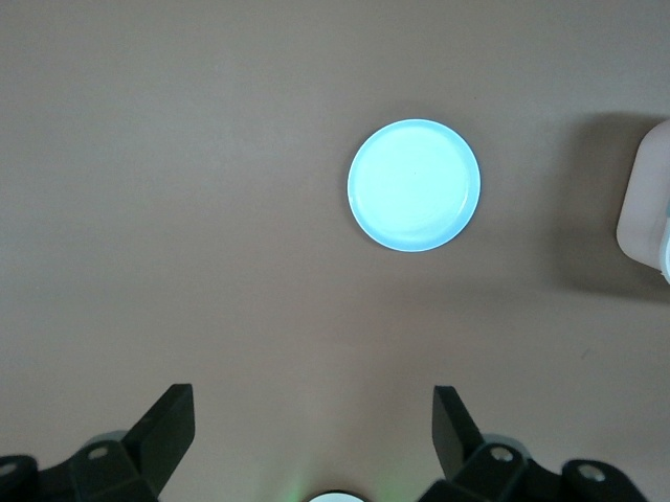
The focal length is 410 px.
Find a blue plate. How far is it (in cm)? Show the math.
Position in the image: (412, 188)
Edge pixels: (414, 119), (414, 251)
Apparent span = 251 - 119 = 132 px
Physical span ≈ 18.6 cm
Distance from the camera = focal length · physical span / apparent span = 410 · 18.6 / 132 = 57.8 cm
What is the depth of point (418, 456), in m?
0.676
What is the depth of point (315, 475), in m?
0.696
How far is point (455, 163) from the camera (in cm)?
57.5
